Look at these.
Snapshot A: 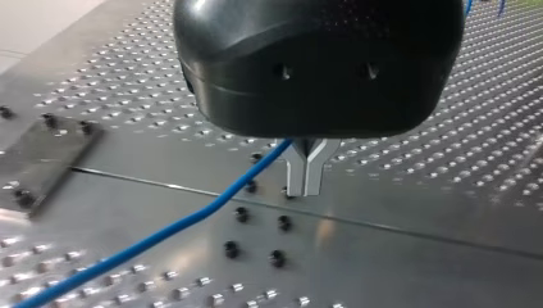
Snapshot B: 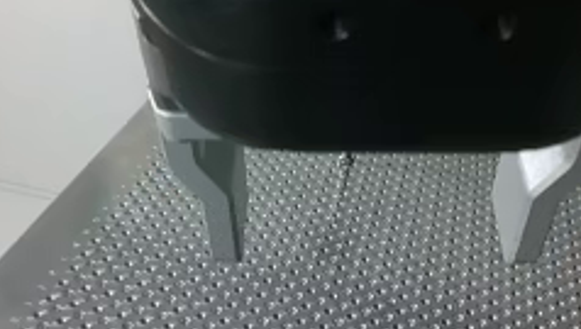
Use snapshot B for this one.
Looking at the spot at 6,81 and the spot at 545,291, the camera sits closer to the spot at 545,291.
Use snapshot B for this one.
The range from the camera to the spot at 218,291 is 0.634 metres.
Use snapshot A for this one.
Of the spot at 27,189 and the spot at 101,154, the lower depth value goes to the spot at 27,189.
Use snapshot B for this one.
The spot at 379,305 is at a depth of 0.637 metres.
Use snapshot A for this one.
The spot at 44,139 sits 0.298 metres from the camera.
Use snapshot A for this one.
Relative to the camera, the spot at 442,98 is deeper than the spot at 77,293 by 0.217 metres.
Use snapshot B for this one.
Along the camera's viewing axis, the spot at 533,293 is 0.671 metres out.
